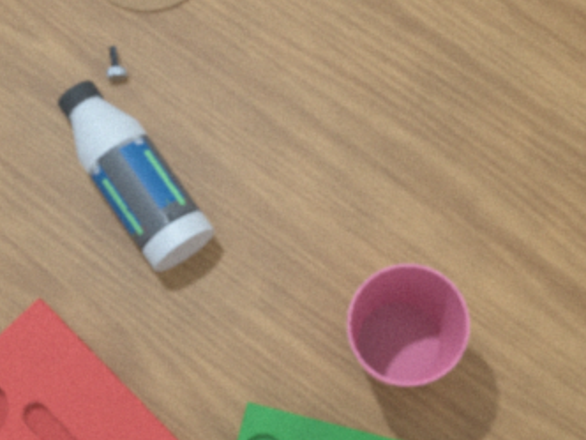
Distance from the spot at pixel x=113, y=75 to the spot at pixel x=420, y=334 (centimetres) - 28.9 centimetres
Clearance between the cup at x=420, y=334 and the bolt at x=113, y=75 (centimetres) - 24.3 centimetres
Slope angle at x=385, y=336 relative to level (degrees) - 0°
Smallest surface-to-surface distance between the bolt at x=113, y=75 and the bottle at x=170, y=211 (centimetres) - 1.5 centimetres
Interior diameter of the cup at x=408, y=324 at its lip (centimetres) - 7.4 centimetres
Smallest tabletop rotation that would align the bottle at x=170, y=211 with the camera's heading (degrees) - 30°
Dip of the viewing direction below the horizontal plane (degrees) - 77°
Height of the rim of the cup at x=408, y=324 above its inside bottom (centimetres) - 9.3 centimetres
